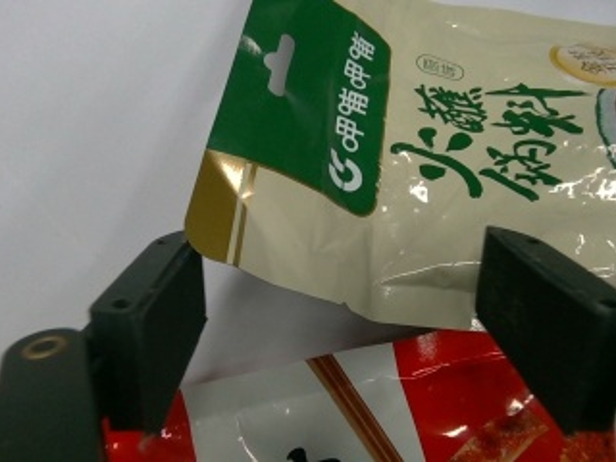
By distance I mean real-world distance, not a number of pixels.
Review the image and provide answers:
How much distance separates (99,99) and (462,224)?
0.427 feet

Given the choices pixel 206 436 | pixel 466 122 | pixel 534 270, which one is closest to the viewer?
pixel 534 270

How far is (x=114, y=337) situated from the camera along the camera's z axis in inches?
2.52

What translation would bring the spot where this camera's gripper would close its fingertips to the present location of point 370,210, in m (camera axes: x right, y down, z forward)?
(0.011, -0.013, 0.003)

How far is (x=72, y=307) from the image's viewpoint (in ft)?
0.417

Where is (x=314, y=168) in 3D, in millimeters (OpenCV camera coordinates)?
(2, -16, 111)

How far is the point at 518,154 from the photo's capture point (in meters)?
0.127

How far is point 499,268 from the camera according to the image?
0.085 meters

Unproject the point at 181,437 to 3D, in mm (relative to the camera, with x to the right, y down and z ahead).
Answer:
(-34, 55, 110)

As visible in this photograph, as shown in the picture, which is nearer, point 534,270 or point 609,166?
point 534,270

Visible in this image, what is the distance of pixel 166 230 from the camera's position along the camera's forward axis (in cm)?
13.5

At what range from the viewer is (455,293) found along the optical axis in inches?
4.25

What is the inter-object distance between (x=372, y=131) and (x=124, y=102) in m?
0.089

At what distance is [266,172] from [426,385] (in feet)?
0.225

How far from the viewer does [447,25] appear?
0.514ft

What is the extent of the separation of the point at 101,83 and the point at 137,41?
22 millimetres

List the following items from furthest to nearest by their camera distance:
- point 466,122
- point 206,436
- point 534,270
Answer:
1. point 466,122
2. point 206,436
3. point 534,270

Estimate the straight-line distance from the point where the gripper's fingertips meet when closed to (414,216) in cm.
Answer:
2.6

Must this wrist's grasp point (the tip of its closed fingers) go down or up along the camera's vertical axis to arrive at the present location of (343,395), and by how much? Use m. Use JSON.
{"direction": "down", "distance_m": 0.036}

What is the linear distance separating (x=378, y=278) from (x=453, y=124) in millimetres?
60

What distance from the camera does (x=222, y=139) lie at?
0.100 meters

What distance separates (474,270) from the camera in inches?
4.29

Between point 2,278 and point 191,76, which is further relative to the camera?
point 191,76

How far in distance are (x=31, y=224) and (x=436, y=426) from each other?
136 millimetres

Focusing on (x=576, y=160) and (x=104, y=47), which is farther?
(x=104, y=47)

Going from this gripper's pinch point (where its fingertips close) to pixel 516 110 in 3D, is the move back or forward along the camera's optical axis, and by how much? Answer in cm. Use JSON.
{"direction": "forward", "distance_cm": 2.2}

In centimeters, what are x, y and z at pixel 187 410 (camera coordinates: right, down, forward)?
(-3.2, 4.8, 11.1)
